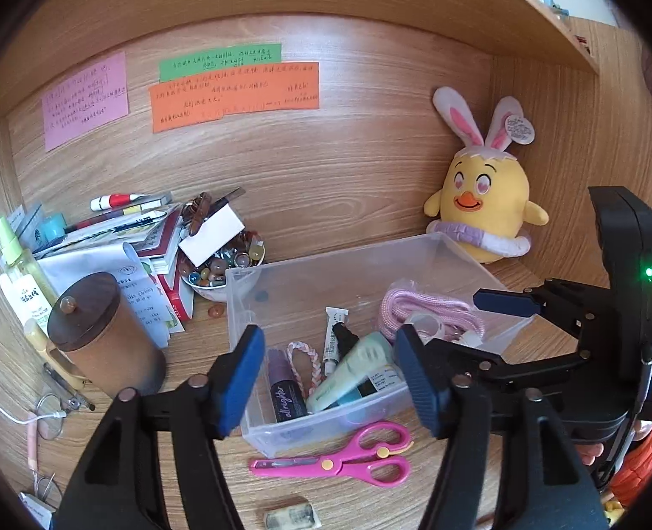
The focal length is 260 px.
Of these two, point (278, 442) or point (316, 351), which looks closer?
point (278, 442)

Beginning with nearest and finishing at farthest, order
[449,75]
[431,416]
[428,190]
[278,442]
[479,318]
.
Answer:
[431,416] < [278,442] < [479,318] < [449,75] < [428,190]

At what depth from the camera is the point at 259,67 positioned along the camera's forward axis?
23.4 cm

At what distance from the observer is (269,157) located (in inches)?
12.15

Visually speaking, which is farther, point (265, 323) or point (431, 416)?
point (265, 323)

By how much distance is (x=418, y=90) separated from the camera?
0.306 metres

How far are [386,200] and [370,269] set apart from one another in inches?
6.34

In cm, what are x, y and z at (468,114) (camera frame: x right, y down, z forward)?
(21.8, -23.1, 30.7)

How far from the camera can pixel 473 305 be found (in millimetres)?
266

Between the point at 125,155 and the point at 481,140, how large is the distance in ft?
1.663

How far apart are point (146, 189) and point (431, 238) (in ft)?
1.215

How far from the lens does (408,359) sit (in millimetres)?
96

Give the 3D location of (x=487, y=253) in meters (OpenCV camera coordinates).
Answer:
(0.228, -0.016, 0.319)

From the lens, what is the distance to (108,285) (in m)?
0.166

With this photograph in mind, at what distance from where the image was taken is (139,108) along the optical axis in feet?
0.682

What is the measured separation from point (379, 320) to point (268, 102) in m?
0.286

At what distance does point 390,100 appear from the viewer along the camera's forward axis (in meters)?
0.308

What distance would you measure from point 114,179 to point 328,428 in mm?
365

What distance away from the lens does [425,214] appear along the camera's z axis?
0.447m

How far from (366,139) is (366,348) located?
27.8 centimetres

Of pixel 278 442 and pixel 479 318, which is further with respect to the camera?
pixel 479 318

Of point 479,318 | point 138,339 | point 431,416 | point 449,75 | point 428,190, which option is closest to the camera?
point 431,416

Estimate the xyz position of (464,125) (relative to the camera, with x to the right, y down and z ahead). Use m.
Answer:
(0.212, -0.215, 0.318)
